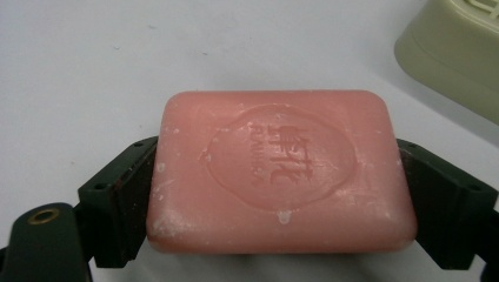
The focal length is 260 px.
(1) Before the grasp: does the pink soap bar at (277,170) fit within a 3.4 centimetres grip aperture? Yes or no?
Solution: No
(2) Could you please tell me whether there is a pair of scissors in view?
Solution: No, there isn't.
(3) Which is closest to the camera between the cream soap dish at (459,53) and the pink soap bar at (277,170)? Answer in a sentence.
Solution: Pretty sure it's the pink soap bar.
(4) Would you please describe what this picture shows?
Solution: A pink bar of soap with an embossed oval logo sits between two black gripper fingers above a white surface, with part of a pale cream-green object at the upper right.
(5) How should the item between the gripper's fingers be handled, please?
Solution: Grip it firmly but gently; it may be slippery.
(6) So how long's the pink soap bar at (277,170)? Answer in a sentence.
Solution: It comes to about 7.0 centimetres.
